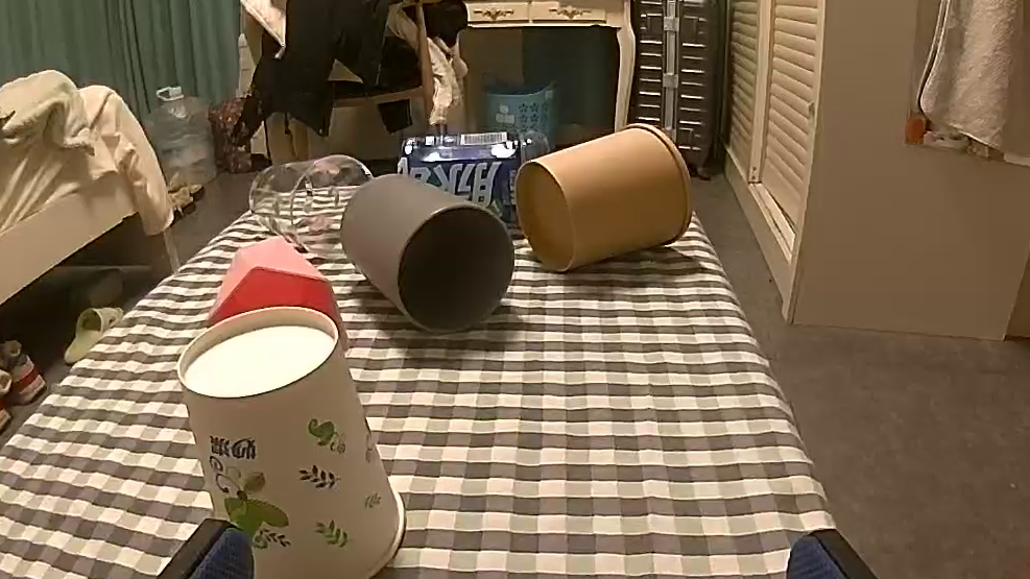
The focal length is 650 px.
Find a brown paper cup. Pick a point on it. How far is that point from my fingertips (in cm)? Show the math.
Where the fingertips would meet: pixel (528, 520), depth ≈ 12.9 cm
Brown paper cup: pixel (613, 195), depth ≈ 37.8 cm
Ahead = object depth - fingertip depth = 37.8 - 12.9 = 24.9 cm
Right of the fingertips ≈ 5.3 cm
Down from the fingertips ≈ -12.5 cm
Straight-line distance = sqrt(ahead^2 + right^2 + down^2) = sqrt(24.9^2 + 5.3^2 + (-12.5)^2) = 28.4 cm
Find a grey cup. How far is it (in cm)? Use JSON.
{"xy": [456, 275], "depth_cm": 36.0}
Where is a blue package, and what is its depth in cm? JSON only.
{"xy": [479, 167], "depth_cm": 44.3}
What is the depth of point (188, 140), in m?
2.414
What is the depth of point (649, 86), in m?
2.198
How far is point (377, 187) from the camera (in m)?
0.367
